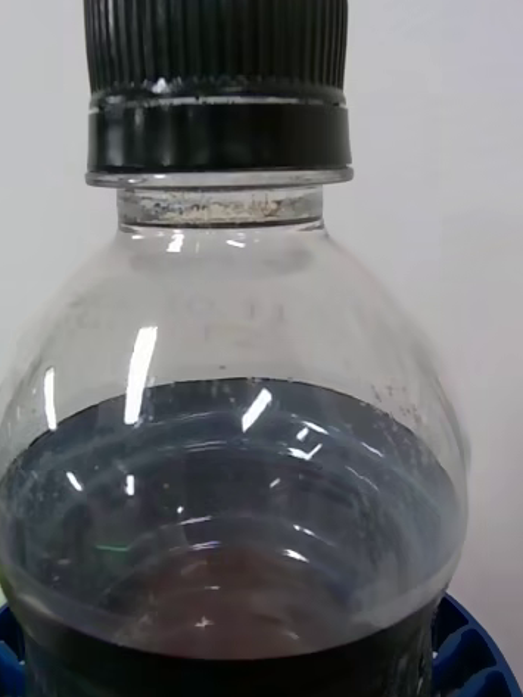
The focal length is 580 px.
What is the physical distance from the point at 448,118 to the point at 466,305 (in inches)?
3.27

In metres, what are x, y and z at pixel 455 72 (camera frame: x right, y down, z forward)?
(0.082, -0.117, 0.256)

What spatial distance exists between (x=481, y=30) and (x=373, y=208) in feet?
0.266

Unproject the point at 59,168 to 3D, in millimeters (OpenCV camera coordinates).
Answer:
(-103, -92, 294)

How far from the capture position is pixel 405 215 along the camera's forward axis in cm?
27.4

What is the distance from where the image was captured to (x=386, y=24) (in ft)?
0.845

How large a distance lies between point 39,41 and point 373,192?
0.582 feet

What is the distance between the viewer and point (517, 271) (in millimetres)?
271

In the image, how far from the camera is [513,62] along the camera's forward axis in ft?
0.823

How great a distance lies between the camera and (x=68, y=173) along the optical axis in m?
0.294

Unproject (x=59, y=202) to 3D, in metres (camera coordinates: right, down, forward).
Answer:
(-0.105, -0.076, 0.299)

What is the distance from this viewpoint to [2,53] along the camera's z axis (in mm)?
286

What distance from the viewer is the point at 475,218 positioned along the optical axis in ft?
0.882

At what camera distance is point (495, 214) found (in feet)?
0.874

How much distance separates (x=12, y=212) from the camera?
1.007 ft
